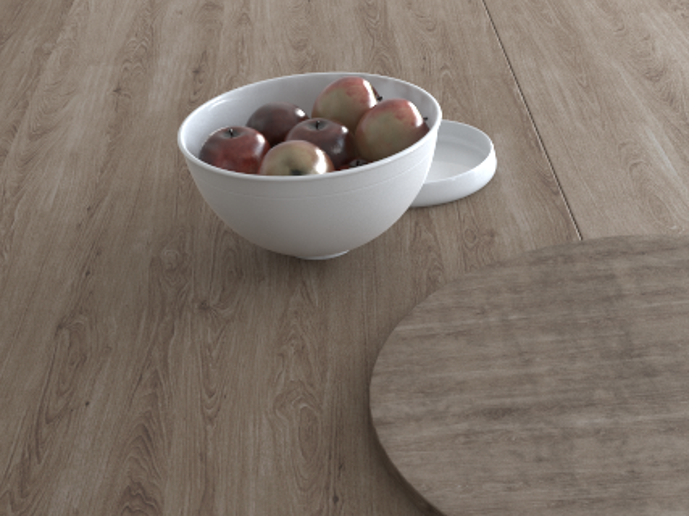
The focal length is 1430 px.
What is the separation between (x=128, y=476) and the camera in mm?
1381

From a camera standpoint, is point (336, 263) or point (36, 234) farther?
point (36, 234)

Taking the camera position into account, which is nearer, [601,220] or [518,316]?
[518,316]

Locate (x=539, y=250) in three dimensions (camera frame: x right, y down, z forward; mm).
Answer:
(226, -9, 1663)

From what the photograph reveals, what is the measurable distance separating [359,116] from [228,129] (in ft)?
0.52

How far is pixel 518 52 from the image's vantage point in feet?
7.48

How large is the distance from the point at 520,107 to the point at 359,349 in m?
0.67

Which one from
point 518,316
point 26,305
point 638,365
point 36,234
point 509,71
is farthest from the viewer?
point 509,71

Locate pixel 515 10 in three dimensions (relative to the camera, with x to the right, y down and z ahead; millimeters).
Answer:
(297, -430, 2459)

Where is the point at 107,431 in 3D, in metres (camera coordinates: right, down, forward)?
(-0.24, 0.17, 1.45)

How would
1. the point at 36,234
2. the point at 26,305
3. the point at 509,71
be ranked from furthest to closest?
the point at 509,71 > the point at 36,234 > the point at 26,305

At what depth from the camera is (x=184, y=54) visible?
241 centimetres

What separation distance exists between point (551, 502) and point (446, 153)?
0.77 metres

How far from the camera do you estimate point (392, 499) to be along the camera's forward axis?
132cm

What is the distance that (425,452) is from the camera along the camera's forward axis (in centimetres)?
135

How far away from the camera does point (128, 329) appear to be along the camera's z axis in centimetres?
162

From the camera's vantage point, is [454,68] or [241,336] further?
[454,68]

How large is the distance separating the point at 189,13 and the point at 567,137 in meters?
0.91

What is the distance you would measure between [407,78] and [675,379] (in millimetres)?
927

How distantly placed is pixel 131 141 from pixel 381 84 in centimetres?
47

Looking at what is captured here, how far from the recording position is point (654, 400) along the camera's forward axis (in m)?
1.39

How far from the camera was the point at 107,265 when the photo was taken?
1760 millimetres

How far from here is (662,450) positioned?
4.33ft
